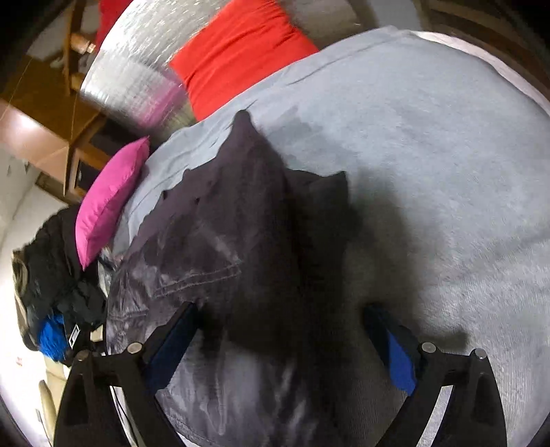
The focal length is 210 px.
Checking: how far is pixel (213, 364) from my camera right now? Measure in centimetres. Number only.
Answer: 10.1
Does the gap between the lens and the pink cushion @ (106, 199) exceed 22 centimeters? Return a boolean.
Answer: true
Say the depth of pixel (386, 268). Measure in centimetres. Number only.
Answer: 11.9
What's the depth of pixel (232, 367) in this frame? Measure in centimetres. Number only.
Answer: 9.1
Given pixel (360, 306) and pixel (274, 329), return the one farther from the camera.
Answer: pixel (360, 306)
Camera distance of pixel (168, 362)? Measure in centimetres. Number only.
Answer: 7.3
